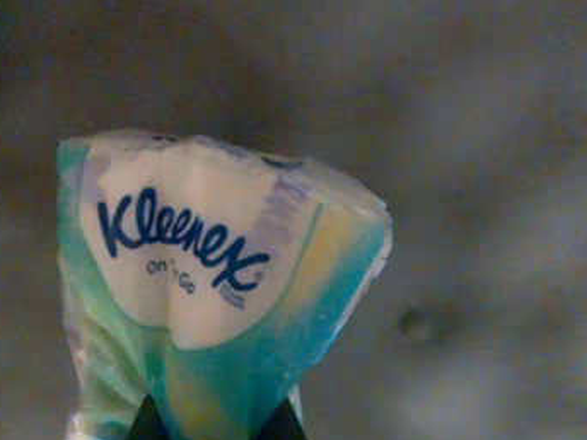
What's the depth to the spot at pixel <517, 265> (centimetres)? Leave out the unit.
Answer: 11.4
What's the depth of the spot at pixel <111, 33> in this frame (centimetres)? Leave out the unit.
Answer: 12.0
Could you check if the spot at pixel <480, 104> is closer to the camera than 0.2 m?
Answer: yes
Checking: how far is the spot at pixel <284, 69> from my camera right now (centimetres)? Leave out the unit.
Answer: 11.5
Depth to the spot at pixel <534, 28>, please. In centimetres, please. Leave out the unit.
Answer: 10.7
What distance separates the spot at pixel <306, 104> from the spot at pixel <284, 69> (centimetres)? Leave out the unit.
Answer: 0.9
